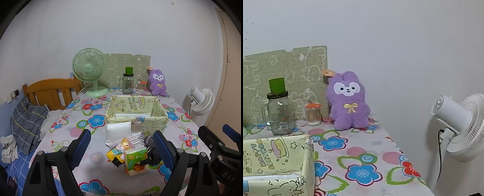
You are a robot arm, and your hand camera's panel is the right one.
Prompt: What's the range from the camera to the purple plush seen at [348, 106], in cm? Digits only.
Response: 66.0

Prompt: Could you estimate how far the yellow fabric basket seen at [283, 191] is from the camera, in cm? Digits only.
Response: 23.4

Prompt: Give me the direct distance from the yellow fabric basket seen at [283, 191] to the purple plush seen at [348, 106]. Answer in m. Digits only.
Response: 0.441

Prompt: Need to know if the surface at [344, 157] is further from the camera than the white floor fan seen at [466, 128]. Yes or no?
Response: No.

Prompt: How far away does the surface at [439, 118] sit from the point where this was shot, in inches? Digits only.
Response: 29.4

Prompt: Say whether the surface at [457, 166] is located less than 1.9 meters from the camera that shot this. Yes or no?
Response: Yes.

